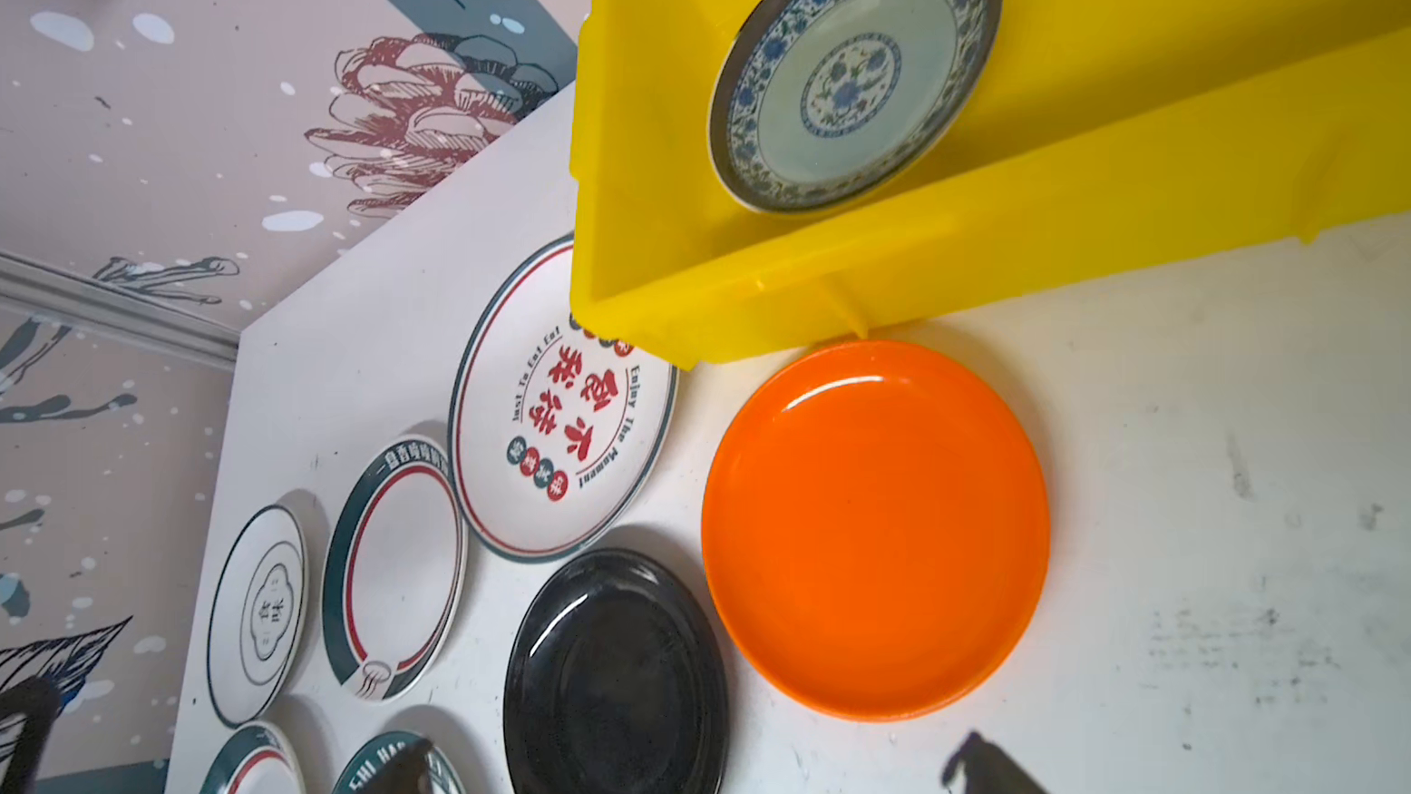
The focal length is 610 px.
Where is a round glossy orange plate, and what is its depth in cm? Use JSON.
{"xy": [875, 504], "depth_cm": 27.6}
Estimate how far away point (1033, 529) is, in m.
0.231
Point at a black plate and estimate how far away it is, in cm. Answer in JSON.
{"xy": [615, 686], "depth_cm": 33.2}
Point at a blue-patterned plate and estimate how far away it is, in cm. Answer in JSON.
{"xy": [862, 46], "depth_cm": 30.9}
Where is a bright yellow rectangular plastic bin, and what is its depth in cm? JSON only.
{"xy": [1286, 126], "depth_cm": 15.1}
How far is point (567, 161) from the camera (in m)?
0.465
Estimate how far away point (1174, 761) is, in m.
0.202
